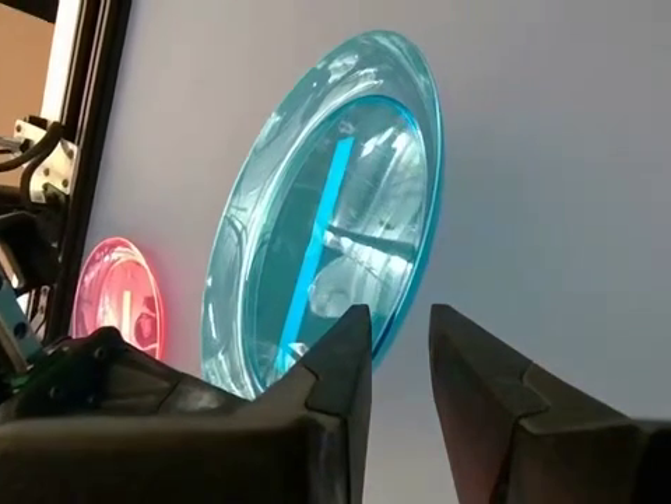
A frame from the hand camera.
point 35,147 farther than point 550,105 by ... 28.2 centimetres
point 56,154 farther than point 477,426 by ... 42.3 centimetres
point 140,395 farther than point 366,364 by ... 10.6 centimetres
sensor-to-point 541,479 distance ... 5.5 centimetres
